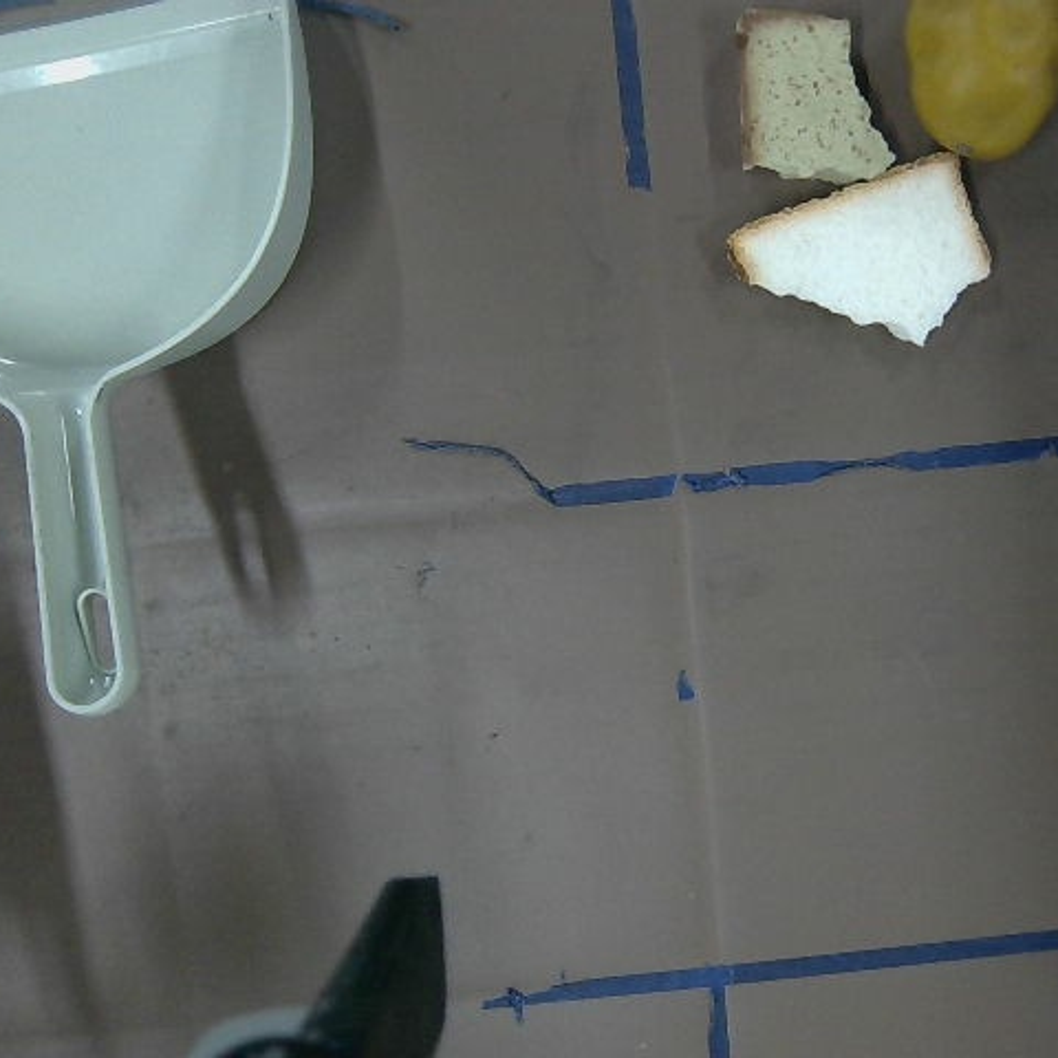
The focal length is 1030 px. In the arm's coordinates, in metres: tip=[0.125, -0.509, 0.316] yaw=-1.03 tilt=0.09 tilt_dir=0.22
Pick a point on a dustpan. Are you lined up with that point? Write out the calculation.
Dustpan: at (137, 166)
Going straight down, the gripper lands at: (684, 636)
Gap right in the picture ≈ -0.237 m
Gap up in the picture ≈ 0.218 m
Picture right, in the arm's axes = (cos(yaw), sin(yaw)) = (cos(-1.03), sin(-1.03)) = (0.515, -0.857)
Picture up, in the arm's axes = (-sin(yaw), cos(yaw)) = (0.857, 0.515)
Move = gap right × picture right + gap up × picture up = -0.237 × (0.515, -0.857) + 0.218 × (0.857, 0.515) = (0.065, 0.315) m
Goal = tip + move = (0.125, -0.509) + (0.065, 0.315) = (0.190, -0.194) m
Distance to move = √(0.065² + 0.315²) = 0.322 m
Lined up (within 0.02 m)? 0.322 ≥ 0.02, so no
